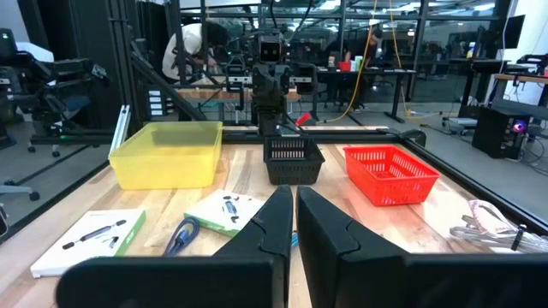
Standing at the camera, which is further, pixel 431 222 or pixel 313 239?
pixel 431 222

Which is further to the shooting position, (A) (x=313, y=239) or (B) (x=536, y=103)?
(B) (x=536, y=103)

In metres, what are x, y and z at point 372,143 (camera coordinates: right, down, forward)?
(0.274, -0.025, 0.765)

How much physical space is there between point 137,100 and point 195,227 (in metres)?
0.462

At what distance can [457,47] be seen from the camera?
4202 millimetres

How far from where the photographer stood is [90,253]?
1.081 ft

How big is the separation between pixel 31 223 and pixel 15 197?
235.8 cm

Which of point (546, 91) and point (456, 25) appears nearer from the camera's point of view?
point (546, 91)

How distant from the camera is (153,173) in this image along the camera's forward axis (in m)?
0.493

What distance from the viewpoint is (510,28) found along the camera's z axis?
3386 mm

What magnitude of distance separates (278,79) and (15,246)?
0.463 meters

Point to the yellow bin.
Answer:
(167, 154)

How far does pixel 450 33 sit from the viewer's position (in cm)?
417.6

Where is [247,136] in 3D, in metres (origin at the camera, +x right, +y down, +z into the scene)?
(-0.068, -0.043, 0.759)

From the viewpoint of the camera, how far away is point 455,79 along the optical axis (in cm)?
451.3

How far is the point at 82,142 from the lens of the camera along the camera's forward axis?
751 millimetres

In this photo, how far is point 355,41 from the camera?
13.457 feet

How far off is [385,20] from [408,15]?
1.102ft
